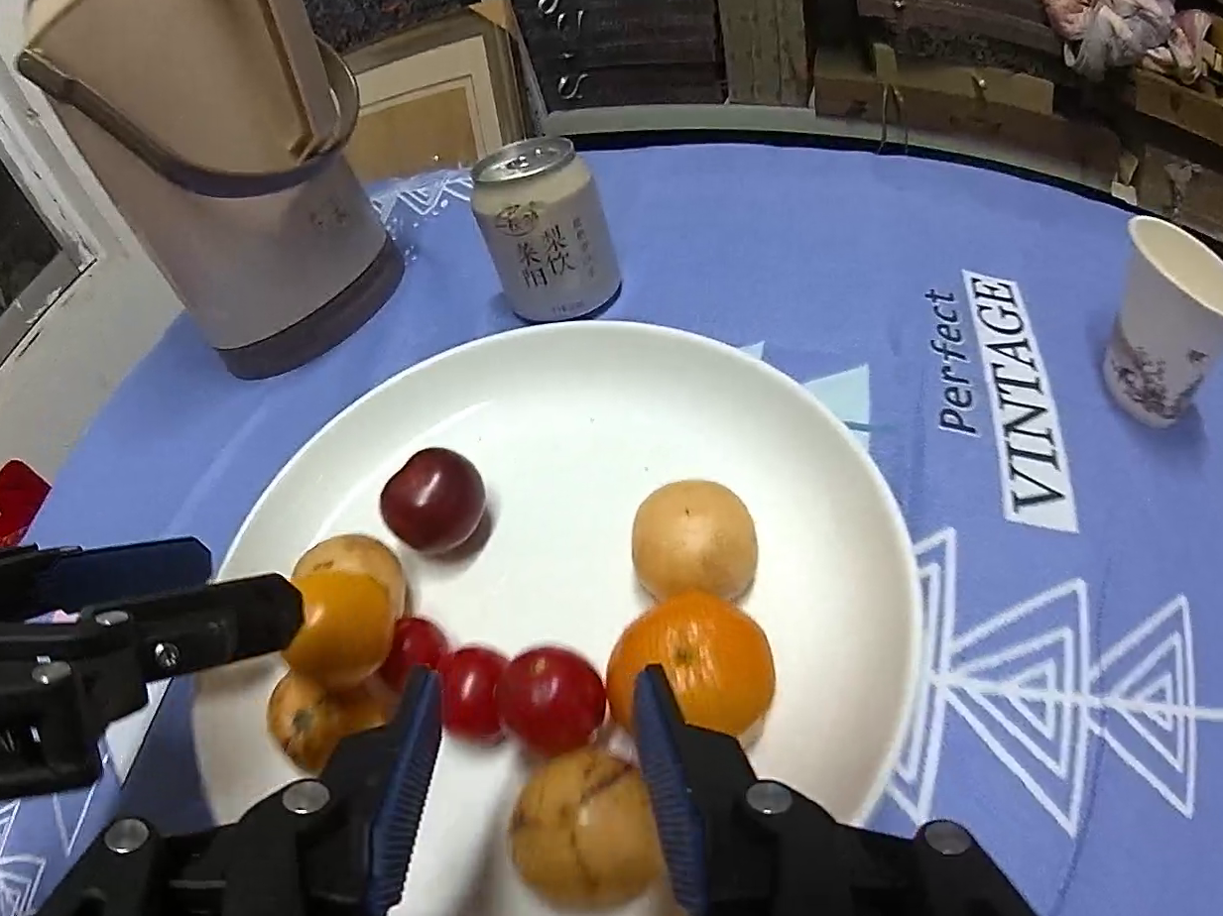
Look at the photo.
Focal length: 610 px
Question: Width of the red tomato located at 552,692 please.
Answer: 1.2 inches

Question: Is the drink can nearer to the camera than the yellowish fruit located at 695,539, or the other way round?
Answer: The yellowish fruit

